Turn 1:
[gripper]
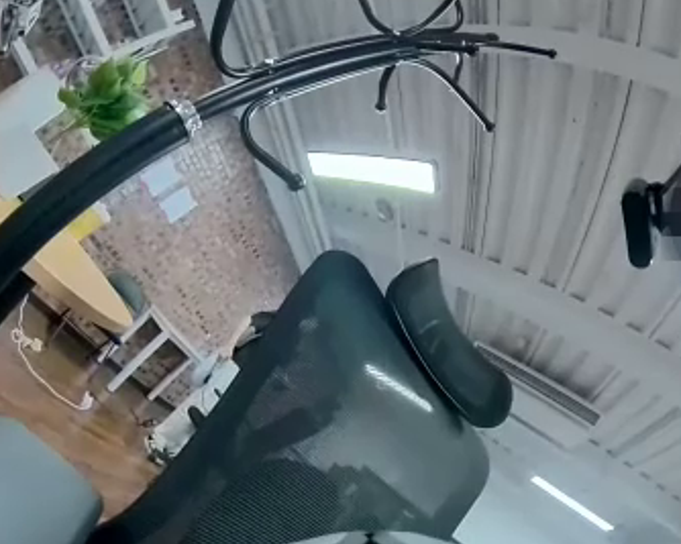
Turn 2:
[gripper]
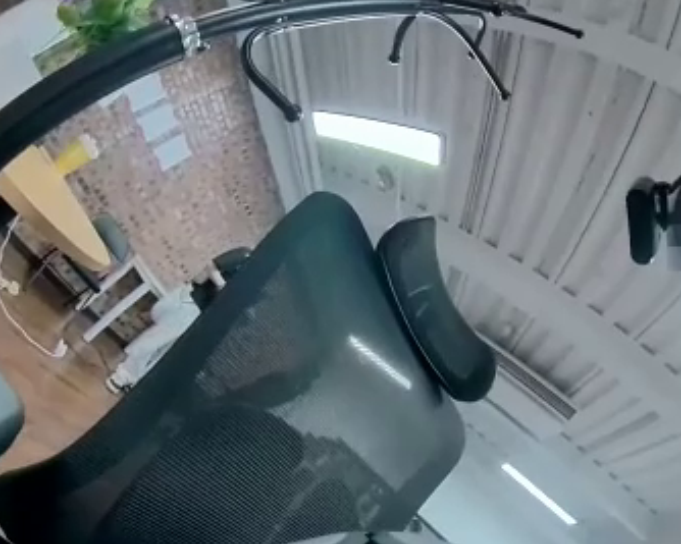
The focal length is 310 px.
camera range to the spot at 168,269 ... 9.7 ft.
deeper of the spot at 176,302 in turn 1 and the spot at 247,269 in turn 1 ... The spot at 247,269 in turn 1.
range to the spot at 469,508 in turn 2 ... 9.7 ft.
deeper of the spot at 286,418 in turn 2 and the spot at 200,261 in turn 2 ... The spot at 200,261 in turn 2.
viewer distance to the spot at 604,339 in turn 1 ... 5.7 ft.
